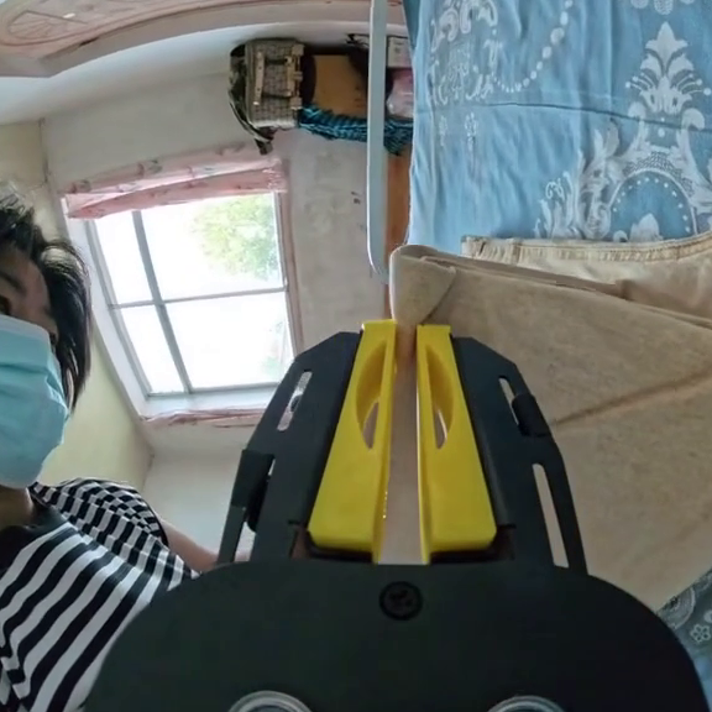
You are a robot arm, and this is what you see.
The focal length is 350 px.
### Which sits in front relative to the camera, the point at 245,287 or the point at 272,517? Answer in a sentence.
The point at 272,517 is nearer.

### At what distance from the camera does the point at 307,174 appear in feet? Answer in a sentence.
I'd say 8.9ft.

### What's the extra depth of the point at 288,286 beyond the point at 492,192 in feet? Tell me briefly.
Around 9.7ft, I think.

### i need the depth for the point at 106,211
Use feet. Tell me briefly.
Close to 8.9ft.

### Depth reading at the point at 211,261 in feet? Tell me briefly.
Depth: 10.9ft.

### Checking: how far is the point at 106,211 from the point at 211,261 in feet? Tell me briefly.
Somewhere around 3.9ft.

